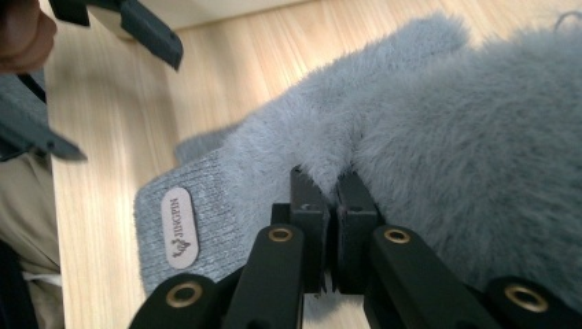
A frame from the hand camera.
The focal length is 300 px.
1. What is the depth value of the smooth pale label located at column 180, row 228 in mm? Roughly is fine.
212 mm
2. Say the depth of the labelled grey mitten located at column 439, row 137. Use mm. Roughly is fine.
84 mm
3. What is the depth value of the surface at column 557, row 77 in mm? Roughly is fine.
73 mm
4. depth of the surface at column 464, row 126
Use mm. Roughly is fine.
81 mm
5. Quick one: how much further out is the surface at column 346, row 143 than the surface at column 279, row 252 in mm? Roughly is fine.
41 mm
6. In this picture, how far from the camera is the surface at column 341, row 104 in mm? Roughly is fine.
128 mm
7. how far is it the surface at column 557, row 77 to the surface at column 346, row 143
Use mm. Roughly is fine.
58 mm
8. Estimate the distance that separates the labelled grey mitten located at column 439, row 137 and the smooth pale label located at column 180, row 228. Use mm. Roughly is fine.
184 mm
